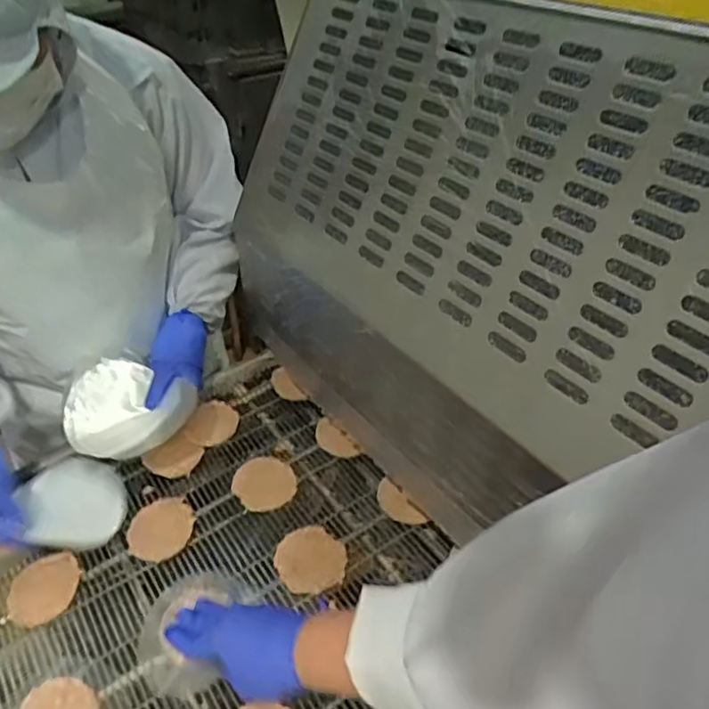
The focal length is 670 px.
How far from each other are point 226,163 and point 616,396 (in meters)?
0.619

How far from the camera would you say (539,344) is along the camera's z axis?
1.651 ft

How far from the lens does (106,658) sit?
2.075 ft

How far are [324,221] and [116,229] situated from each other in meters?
0.263

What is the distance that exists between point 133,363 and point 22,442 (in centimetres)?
25.1

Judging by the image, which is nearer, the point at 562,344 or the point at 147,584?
the point at 562,344

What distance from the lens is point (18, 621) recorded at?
0.667 metres

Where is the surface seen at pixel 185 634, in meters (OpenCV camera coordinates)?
(-0.154, 0.256, 0.614)

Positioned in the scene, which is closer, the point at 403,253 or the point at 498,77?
the point at 498,77

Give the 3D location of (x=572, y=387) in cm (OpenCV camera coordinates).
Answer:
(15.6, 2.4, 48.0)

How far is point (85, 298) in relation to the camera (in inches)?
31.29

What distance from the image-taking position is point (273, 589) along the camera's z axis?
0.670m

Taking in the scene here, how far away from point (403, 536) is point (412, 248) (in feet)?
1.009

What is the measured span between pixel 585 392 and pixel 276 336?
0.456m

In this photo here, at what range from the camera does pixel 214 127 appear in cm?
86.6

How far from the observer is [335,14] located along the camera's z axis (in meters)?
0.723

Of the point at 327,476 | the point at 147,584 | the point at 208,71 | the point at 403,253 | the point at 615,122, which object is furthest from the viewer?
the point at 208,71

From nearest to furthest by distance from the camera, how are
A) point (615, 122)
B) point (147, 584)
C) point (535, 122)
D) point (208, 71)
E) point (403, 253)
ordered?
point (615, 122) < point (535, 122) < point (403, 253) < point (147, 584) < point (208, 71)

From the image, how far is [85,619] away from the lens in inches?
26.20

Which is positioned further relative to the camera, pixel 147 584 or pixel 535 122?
pixel 147 584

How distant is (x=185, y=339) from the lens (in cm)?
83.8

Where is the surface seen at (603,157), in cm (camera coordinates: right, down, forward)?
(17.7, -14.0, 47.8)

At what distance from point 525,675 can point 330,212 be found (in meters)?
0.459
